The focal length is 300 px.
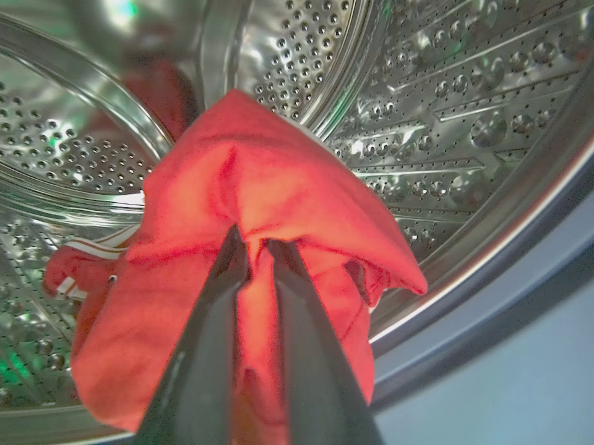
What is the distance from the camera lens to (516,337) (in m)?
0.16

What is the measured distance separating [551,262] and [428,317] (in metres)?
0.07

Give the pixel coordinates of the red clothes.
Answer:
[266, 172]

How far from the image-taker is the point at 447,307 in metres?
0.18

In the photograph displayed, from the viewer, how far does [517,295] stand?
16.0 centimetres

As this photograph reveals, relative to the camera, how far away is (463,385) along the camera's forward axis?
0.16 meters

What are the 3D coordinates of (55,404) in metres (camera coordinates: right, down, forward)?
(-0.131, 0.100, 0.151)

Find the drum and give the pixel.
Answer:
[25, 123]

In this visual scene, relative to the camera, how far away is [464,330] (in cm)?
17.4

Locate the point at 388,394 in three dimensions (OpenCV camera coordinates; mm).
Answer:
(49, 93, 172)

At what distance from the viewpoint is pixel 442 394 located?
0.16 meters

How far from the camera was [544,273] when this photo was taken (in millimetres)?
154

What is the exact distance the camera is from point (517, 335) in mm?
156
